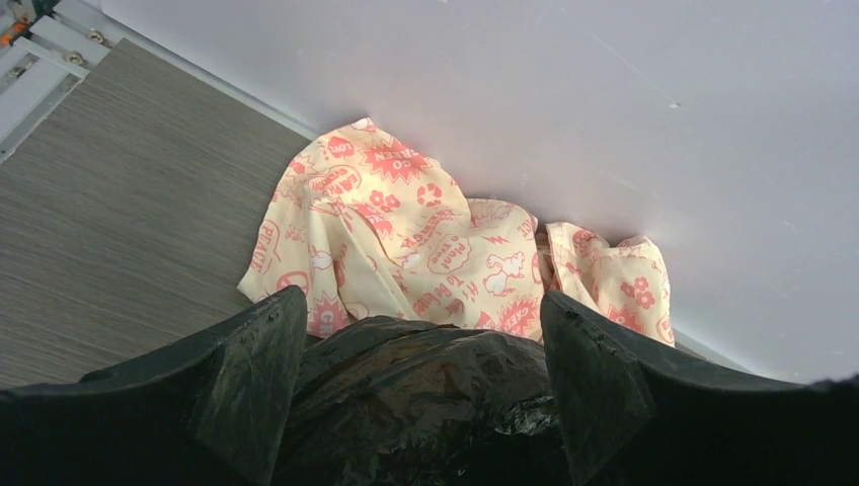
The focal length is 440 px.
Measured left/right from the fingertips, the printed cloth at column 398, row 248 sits 0.026 m left.
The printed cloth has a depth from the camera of 0.408 m.
